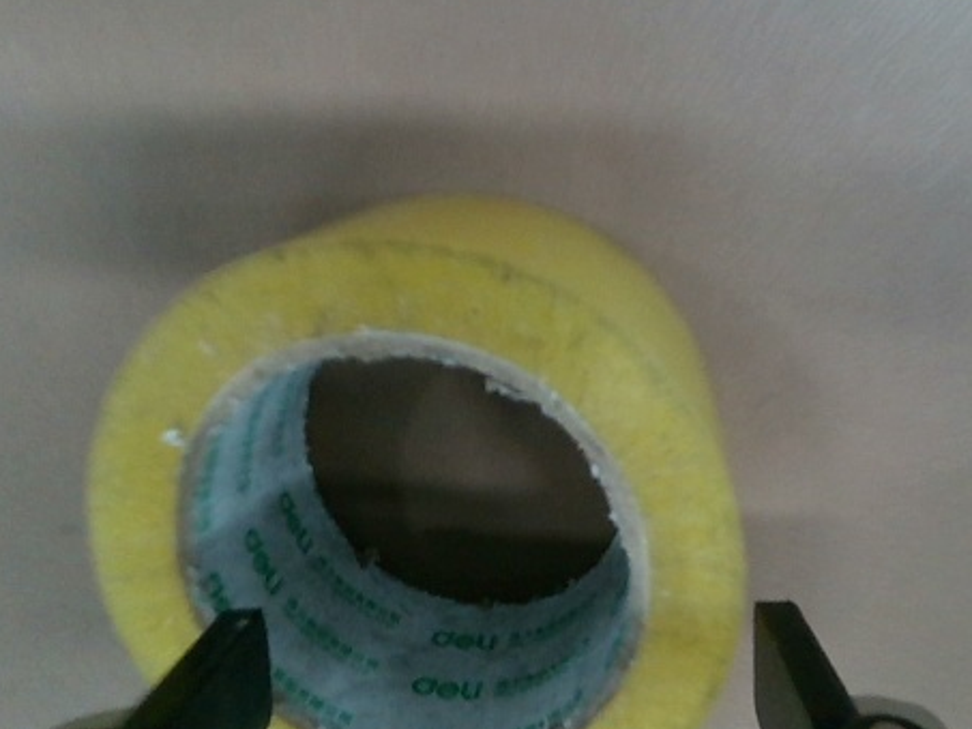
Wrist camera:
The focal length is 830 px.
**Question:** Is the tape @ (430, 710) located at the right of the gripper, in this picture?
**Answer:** No.

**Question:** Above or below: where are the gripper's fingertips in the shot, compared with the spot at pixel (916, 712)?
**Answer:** Above.

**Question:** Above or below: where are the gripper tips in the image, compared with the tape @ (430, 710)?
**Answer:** Above.

